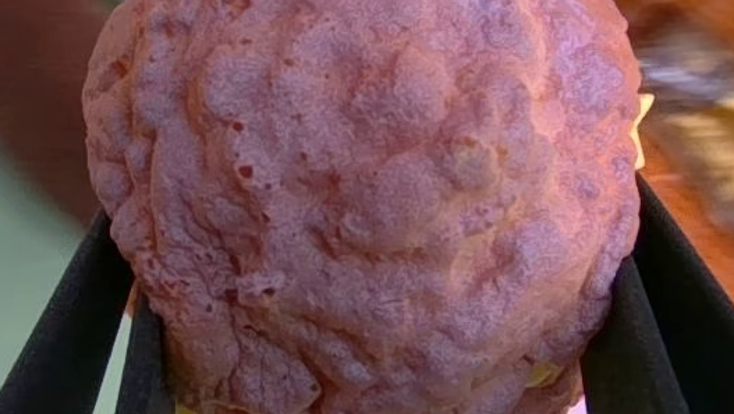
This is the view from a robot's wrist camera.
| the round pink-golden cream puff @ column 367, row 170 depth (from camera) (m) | 0.08 |
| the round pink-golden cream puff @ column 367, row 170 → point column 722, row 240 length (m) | 0.33 |
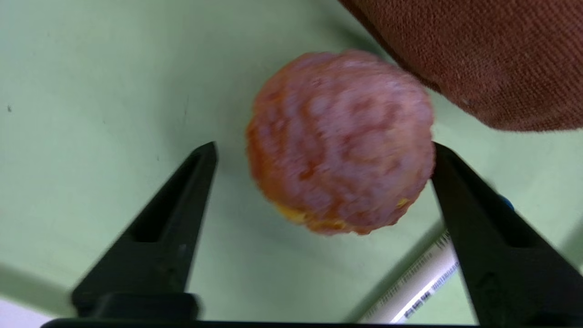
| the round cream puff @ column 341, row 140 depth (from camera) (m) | 0.09 |
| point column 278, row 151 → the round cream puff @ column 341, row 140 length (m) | 0.02 |
